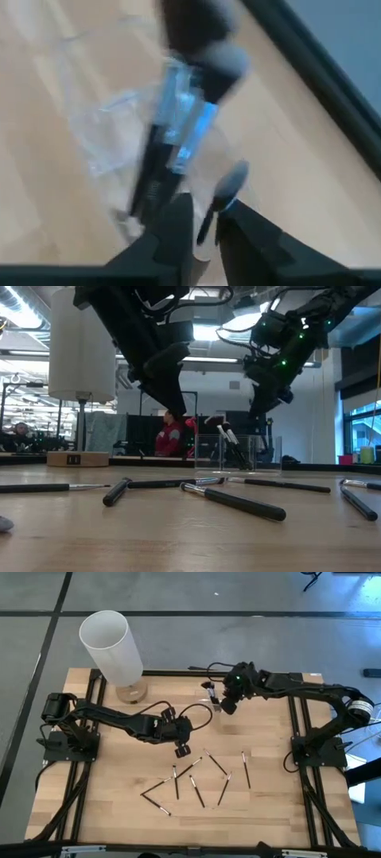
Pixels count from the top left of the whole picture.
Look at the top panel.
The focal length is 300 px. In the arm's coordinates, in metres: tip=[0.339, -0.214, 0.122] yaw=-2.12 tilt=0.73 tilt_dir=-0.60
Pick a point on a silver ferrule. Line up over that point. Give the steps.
Silver ferrule: pixel (189, 109)
Going straight down, the gripper lands at: (182, 243)
Offset right in the image: about -0.002 m
Offset up in the image: about 0.057 m
Image right, in the arm's axes = (cos(yaw), sin(yaw)) = (cos(-2.12), sin(-2.12)) = (-0.522, -0.853)
Image up, in the arm's axes = (-sin(yaw), cos(yaw)) = (0.853, -0.522)
Move = offset right * image right + offset up * image up = -0.002 * (-0.522, -0.853) + 0.057 * (0.853, -0.522) = (0.050, -0.028) m
Goal = tip + move = (0.339, -0.214) + (0.050, -0.028) = (0.389, -0.242) m
Distance to move = sqrt(0.050^2 + (-0.028)^2) = 0.057 m
Lined up before the move (within 0.02 m)? 0.057 >= 0.02, so no
